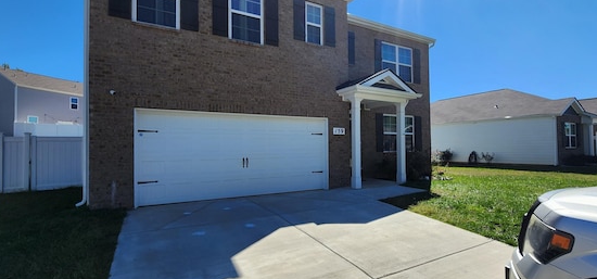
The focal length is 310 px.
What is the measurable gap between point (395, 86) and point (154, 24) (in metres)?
7.64

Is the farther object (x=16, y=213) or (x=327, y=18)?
(x=327, y=18)

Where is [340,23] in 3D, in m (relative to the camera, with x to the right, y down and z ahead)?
(1.44, -3.98, 10.43)

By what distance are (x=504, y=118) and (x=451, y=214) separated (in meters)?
17.3

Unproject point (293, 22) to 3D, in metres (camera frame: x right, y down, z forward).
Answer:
(-0.14, -3.62, 9.44)

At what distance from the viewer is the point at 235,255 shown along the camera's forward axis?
4.34m

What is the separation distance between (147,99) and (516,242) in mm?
7945

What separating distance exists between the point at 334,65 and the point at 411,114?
16.4ft

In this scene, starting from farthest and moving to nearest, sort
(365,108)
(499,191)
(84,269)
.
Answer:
(365,108), (499,191), (84,269)

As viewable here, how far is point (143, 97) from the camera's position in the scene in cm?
736

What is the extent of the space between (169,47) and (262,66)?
2467 mm

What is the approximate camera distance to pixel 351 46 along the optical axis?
38.4 feet

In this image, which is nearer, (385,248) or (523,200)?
(385,248)

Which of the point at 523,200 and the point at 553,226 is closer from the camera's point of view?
the point at 553,226

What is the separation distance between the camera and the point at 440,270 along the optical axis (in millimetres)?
3801

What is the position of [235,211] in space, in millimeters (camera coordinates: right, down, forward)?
(-1419, 1611, 6892)

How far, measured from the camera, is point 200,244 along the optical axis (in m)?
4.78

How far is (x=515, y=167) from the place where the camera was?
60.1 ft

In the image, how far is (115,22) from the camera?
7.17 metres

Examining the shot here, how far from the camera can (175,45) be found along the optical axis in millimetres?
7768

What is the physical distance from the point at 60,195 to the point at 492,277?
10.3m

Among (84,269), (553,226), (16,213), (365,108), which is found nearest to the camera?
(553,226)

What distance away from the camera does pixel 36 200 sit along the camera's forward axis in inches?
319
